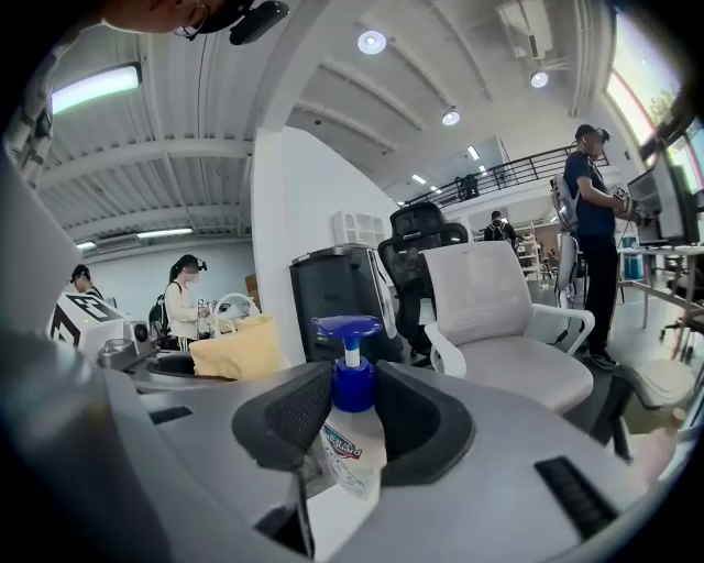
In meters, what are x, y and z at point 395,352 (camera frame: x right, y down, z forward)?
(0.369, 0.612, 1.343)

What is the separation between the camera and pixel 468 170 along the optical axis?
4523mm

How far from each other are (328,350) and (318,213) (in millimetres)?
2000

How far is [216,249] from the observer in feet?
10.561

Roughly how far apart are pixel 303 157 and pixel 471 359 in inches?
123.94

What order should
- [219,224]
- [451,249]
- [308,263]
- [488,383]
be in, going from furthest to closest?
[219,224] → [308,263] → [451,249] → [488,383]

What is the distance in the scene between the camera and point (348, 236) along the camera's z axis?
8.067 ft

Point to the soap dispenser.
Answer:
[354, 433]

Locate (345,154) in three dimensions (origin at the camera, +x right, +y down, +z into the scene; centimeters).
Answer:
(-22.5, -434.7, 488.5)

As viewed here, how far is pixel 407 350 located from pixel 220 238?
4.369 meters

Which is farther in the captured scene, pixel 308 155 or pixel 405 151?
pixel 405 151

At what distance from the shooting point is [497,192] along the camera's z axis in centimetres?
348.1

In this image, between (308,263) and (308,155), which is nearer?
(308,263)

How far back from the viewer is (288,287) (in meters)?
1.274

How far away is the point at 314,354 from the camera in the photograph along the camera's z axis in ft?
4.076

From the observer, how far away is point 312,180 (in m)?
2.358

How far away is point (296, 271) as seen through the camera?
127.6 cm

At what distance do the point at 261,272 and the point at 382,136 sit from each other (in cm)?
631.7
